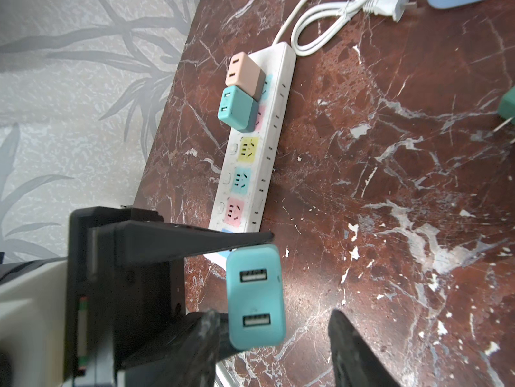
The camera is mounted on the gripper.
Q1. Assuming the cyan two-port USB plug and the white power strip were identical in real size, which would cover fewer pixels, the white power strip or the cyan two-port USB plug?
A. the white power strip B. the cyan two-port USB plug
A1. A.

Q2. Moving at the same steady speed straight from the camera, which could the gripper reach last, the cyan two-port USB plug or the white power strip?
A. the cyan two-port USB plug B. the white power strip
A2. B.

